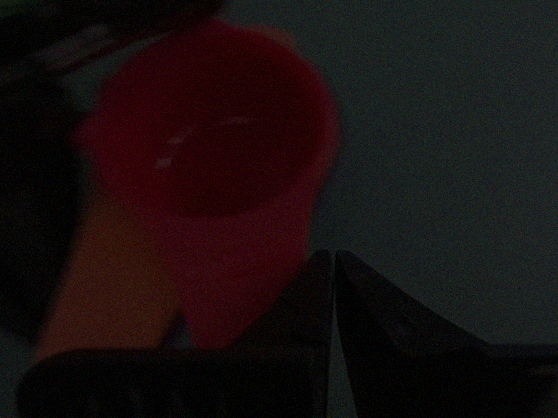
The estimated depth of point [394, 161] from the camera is 0.175 meters.
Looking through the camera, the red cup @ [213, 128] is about 0.132 meters away.
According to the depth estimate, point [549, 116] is 0.181 meters from the camera.
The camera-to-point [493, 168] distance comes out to 0.171 meters.
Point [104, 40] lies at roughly 0.099 meters from the camera.
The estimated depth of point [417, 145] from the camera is 0.178 meters.
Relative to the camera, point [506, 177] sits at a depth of 0.170 meters.
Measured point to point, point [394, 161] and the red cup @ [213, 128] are 0.088 meters apart.
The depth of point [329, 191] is 0.171 meters.
